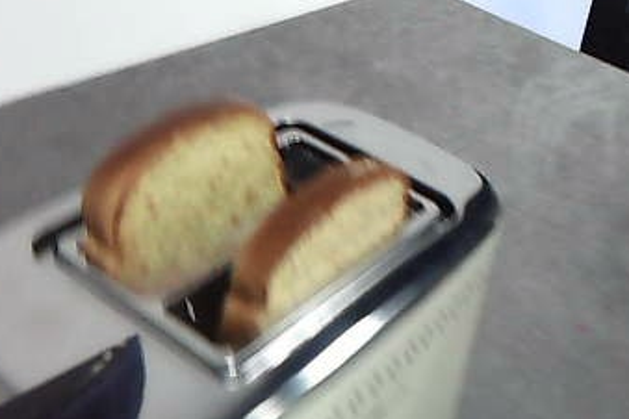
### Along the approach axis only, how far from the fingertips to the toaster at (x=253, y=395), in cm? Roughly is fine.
15 cm

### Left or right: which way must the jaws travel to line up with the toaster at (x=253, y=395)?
left

